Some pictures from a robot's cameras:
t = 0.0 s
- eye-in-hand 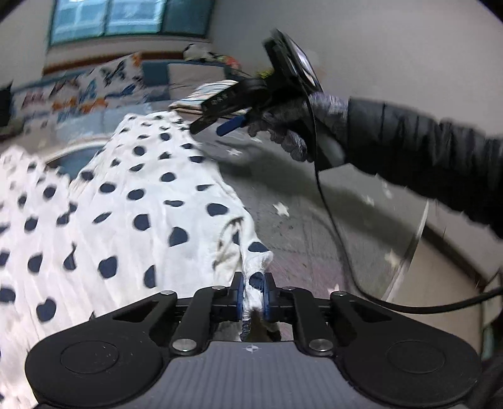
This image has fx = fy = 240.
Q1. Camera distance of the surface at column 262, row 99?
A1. 25.4 centimeters

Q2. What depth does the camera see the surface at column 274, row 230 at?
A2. 25.2 centimeters

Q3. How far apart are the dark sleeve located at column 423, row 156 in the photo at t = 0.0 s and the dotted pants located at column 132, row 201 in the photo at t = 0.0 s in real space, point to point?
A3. 33.6 centimeters

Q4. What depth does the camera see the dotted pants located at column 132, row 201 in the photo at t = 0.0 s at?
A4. 22.5 centimeters

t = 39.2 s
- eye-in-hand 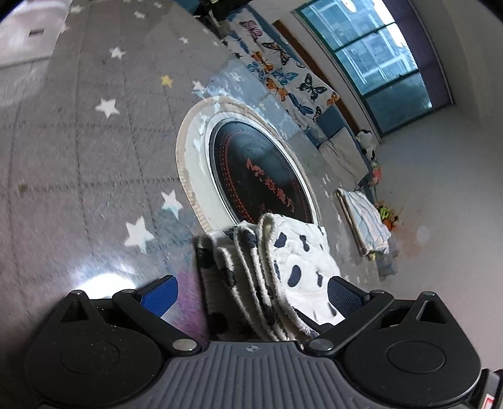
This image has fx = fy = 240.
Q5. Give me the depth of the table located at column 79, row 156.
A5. 13.1 centimeters

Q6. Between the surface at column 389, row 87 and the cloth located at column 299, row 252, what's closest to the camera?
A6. the cloth located at column 299, row 252

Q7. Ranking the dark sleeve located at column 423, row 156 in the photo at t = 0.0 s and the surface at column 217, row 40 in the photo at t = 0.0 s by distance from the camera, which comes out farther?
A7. the surface at column 217, row 40 in the photo at t = 0.0 s

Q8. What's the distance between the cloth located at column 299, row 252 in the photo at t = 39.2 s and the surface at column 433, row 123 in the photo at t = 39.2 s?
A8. 337.4 centimeters

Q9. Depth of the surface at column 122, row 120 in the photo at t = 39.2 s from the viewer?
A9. 17.2 centimeters

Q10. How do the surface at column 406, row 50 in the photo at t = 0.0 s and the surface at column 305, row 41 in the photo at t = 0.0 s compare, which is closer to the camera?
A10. the surface at column 406, row 50 in the photo at t = 0.0 s

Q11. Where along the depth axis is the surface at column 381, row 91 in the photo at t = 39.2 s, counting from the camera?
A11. 235.9 centimeters

